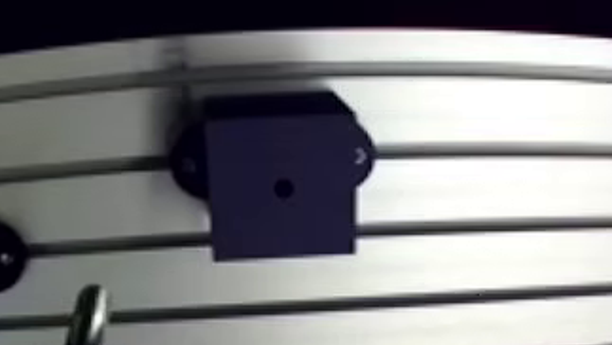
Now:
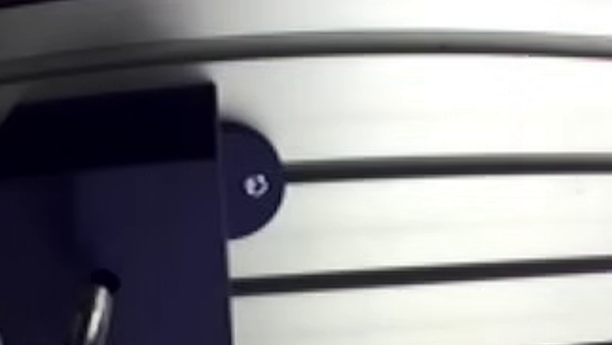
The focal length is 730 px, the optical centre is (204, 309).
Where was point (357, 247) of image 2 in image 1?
[418, 205]
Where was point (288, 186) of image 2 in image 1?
[376, 160]
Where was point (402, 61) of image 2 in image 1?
[446, 81]
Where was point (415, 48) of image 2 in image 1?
[454, 74]
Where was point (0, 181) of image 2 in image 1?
[230, 122]
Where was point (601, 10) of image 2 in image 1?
[568, 49]
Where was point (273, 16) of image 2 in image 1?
[370, 50]
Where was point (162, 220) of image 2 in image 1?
[322, 152]
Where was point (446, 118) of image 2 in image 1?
[473, 118]
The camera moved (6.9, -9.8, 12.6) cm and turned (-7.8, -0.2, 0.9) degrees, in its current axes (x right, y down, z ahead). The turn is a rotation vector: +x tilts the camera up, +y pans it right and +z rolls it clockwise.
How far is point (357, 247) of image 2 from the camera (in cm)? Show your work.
In image 1: (418, 205)
Lens distortion: too large to triangulate
Estimated depth ~ 29.0 cm
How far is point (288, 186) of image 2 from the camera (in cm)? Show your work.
In image 1: (376, 160)
Lens distortion: too large to triangulate
Estimated depth ~ 27.5 cm
